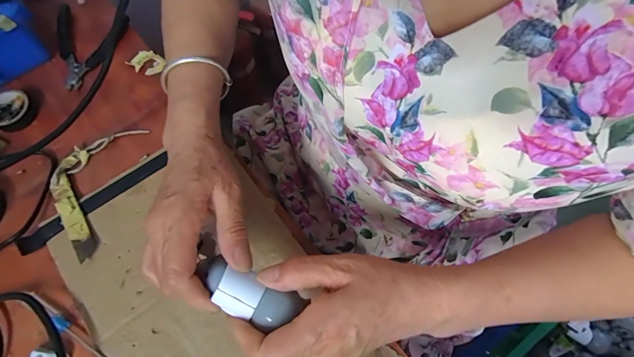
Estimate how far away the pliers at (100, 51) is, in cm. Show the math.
Opposite edges: (68, 5), (68, 90)
Real span across the line of sight ≈ 10.5 cm
Span in the image = 90 - 5 = 85 px
Focal length ≈ 330 px
Distance = focal length × real span / span in the image = 330 × 10.5 / 85 = 40.8 cm
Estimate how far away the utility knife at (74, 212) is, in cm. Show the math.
Opposite edges: (75, 146), (84, 261)
Real span across the line of sight ≈ 11.6 cm
Span in the image = √((84 - 75)² + (261 - 146)²) = 115 px
Distance = focal length × real span / span in the image = 330 × 11.6 / 115 = 33.3 cm
